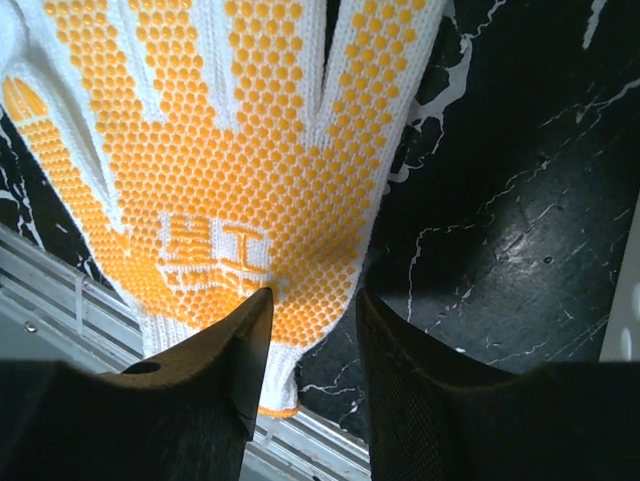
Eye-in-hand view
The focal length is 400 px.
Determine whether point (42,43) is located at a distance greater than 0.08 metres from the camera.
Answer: Yes.
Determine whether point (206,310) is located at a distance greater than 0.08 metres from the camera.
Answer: Yes.
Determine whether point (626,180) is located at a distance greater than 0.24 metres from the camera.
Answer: No.
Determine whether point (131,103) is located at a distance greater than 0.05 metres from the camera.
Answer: Yes.
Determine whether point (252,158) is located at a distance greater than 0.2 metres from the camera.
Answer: No.
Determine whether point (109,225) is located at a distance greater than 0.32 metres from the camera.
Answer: No.
